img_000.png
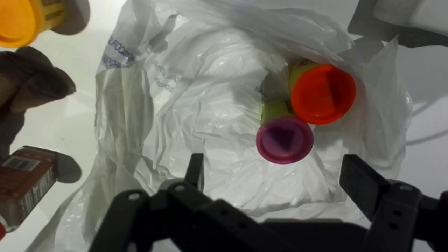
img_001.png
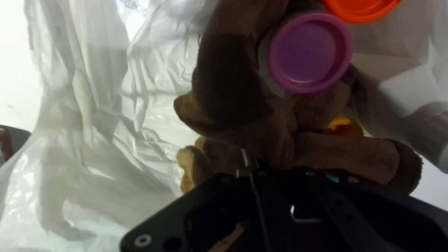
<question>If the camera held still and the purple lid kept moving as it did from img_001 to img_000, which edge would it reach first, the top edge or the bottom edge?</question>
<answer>the bottom edge</answer>
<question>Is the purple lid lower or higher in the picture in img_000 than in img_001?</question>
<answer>lower</answer>
